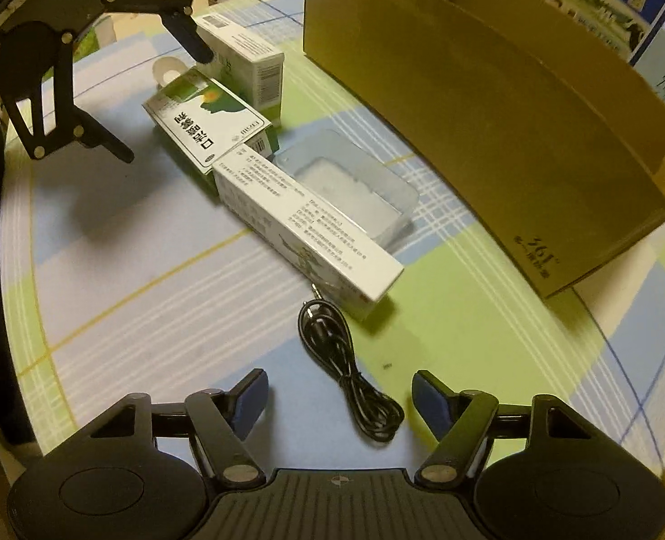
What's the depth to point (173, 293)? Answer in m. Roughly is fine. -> Around 0.19 m
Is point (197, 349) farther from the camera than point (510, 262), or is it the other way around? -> Point (510, 262)
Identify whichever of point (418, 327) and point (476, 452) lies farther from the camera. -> Point (418, 327)
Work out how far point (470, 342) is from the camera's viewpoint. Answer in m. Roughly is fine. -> Around 0.20 m
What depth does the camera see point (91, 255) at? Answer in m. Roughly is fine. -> Around 0.20 m
